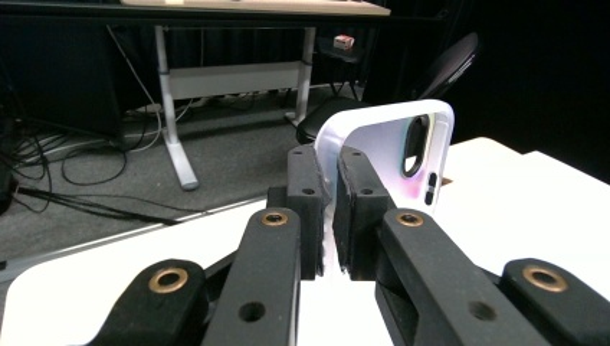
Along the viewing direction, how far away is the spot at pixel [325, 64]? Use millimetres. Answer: The depth is 2251 mm.
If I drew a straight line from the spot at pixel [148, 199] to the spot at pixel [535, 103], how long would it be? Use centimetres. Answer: roughly 151.0 cm
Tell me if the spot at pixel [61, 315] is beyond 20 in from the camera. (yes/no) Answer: No.
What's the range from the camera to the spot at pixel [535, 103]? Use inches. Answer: It's about 42.4 in away.
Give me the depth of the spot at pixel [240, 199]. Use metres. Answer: Looks like 1.358 m.
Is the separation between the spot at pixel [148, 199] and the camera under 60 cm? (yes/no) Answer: No.
